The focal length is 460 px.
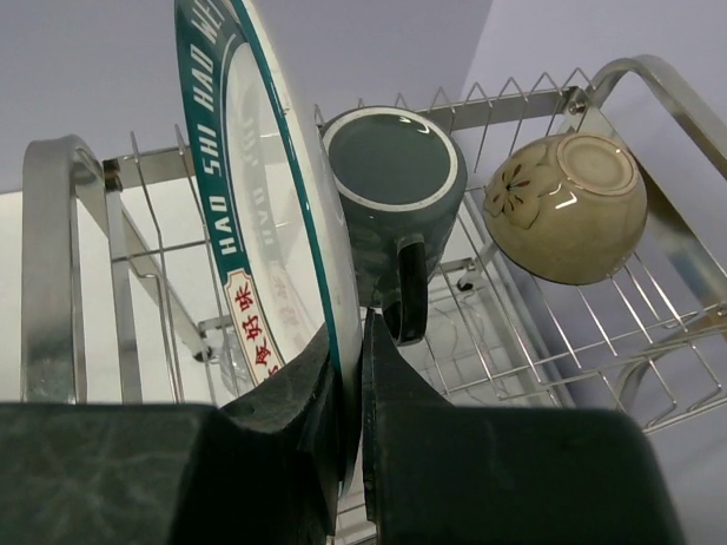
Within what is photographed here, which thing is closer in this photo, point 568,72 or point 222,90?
point 222,90

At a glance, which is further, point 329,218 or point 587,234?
point 587,234

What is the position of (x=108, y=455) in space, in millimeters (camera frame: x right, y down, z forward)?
(-18, 13, 32)

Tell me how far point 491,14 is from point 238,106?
1.933 ft

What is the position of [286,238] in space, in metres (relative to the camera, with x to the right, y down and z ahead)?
(-0.036, -0.016, 0.219)

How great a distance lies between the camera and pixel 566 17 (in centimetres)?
52.7

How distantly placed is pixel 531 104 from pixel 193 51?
262 millimetres

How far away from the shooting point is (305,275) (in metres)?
0.210

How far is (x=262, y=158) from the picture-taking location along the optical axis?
0.697ft

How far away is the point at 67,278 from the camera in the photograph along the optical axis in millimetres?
198

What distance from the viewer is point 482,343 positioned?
63.7 centimetres

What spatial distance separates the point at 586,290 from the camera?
56.4cm

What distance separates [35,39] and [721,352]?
79.4cm

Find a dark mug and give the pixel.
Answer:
[392, 175]

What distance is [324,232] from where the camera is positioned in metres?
0.104

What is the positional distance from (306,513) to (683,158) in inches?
19.75

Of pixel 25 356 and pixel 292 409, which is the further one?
pixel 25 356

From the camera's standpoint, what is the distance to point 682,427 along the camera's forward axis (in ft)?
1.608
